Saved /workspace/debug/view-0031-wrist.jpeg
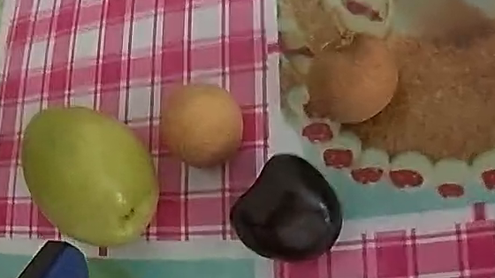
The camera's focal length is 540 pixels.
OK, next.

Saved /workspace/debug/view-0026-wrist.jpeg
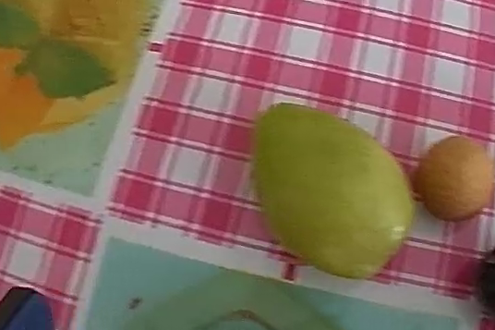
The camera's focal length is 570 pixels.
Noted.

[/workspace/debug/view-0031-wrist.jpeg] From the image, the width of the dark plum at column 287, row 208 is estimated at 3cm.
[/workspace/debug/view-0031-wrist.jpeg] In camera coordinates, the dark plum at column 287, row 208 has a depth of 14cm.
